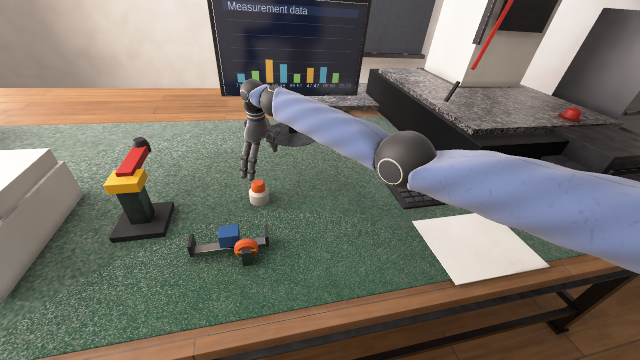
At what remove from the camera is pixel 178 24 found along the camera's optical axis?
336.9cm

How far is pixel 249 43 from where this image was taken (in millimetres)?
1223

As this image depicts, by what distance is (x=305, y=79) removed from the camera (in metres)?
1.379

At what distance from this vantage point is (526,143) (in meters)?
1.150

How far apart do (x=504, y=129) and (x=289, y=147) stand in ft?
3.433

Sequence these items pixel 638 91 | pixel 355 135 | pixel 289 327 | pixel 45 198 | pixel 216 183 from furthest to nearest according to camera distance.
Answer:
1. pixel 638 91
2. pixel 216 183
3. pixel 45 198
4. pixel 289 327
5. pixel 355 135

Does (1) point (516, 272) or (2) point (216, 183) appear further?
(2) point (216, 183)

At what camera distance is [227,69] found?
126.7 centimetres

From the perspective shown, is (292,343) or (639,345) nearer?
(292,343)

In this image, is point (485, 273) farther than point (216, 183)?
No

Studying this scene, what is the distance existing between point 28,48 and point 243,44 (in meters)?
3.861

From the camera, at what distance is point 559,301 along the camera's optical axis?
164.2 cm

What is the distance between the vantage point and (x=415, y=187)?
1.582ft

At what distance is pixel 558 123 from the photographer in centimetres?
129.4

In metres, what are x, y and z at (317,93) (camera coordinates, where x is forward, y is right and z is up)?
(1.439, -0.014, 0.476)

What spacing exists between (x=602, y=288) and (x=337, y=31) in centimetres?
178.4

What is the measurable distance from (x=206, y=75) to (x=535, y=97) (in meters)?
3.822

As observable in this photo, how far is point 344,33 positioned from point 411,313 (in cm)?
123.9

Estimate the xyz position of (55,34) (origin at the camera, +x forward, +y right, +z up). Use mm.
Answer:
(3158, -3193, 1756)

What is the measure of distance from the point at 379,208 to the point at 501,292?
48.2 cm

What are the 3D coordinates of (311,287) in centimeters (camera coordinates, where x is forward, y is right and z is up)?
(78.0, -2.5, -32.0)

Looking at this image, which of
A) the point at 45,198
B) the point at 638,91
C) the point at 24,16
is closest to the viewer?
the point at 45,198

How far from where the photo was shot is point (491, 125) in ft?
3.970
